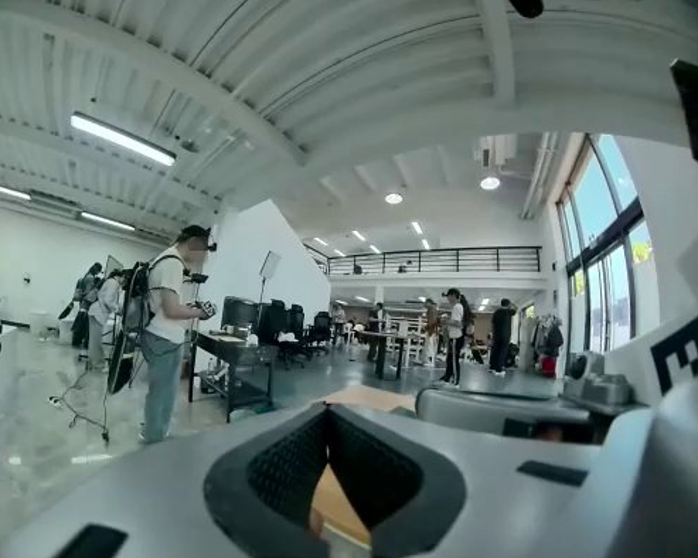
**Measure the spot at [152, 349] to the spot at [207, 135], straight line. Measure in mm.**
About 2129 mm.

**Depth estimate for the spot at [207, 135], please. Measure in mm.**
About 1734 mm.

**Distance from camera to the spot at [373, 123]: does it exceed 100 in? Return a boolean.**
False

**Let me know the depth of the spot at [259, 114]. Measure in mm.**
About 1578 mm.

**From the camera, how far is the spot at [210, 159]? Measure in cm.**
About 209.7 cm.

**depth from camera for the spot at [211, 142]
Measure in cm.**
About 184.2 cm.

